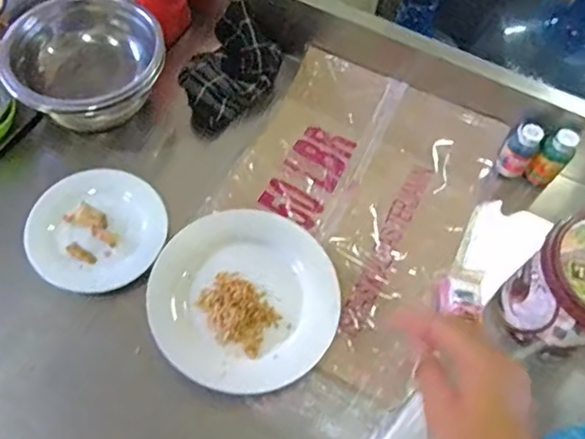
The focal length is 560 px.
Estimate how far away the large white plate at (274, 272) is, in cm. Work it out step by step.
Endpoints: (145, 301), (341, 301)
Real span ≈ 20.6 cm
Span in pixels = 341 − 145 = 196 px
Depth = focal length × real span / span in pixels = 560 × 20.6 / 196 = 58.9 cm
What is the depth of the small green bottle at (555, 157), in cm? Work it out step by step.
Endpoints: (573, 130), (533, 185)
Real span ≈ 8.0 cm
Span in pixels = √((573 − 533)² + (185 − 130)²) = 68 px
Depth = focal length × real span / span in pixels = 560 × 8.0 / 68 = 65.9 cm
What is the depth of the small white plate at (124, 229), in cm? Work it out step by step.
Endpoints: (23, 230), (168, 230)
Real span ≈ 16.4 cm
Span in pixels = 168 − 23 = 145 px
Depth = focal length × real span / span in pixels = 560 × 16.4 / 145 = 63.3 cm
